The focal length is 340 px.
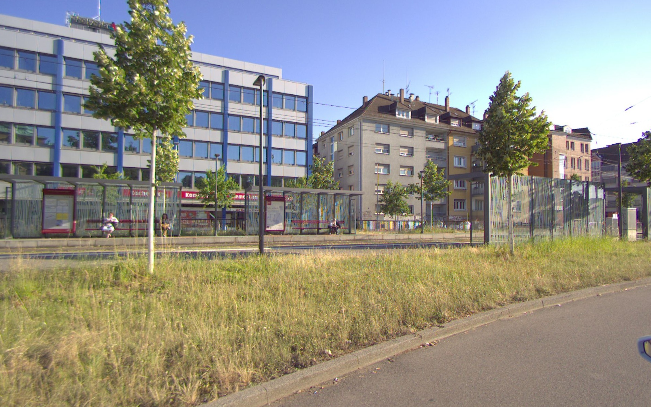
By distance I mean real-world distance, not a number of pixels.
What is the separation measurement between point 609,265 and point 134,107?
11333mm

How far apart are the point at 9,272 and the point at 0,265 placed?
0.76 m

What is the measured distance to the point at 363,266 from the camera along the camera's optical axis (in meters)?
7.87

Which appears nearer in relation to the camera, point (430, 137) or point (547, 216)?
point (547, 216)

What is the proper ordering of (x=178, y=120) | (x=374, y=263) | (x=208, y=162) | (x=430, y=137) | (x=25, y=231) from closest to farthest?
(x=178, y=120) → (x=374, y=263) → (x=25, y=231) → (x=208, y=162) → (x=430, y=137)

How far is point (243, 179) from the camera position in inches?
1769

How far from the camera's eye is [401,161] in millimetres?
48737

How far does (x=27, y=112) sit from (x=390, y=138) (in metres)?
40.6

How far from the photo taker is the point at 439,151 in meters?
53.3

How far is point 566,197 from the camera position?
1403cm

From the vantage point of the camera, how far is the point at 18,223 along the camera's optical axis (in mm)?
15972

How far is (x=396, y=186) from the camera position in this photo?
42697 millimetres

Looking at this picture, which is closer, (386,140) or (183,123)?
(183,123)

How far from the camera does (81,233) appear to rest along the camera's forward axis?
17.0 m

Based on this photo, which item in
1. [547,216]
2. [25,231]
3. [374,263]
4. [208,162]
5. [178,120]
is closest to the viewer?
[178,120]

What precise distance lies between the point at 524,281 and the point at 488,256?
3.15 meters

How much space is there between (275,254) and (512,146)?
8.12 meters

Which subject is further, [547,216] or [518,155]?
[547,216]

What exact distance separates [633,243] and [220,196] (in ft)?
102

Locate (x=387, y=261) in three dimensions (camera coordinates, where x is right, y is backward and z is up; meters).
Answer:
(1.57, -8.44, -1.41)

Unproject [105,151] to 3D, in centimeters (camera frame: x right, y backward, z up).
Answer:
(-2195, -3377, 497)

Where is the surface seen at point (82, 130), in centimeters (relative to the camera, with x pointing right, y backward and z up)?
(-2411, -3353, 692)

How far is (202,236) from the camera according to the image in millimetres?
16651
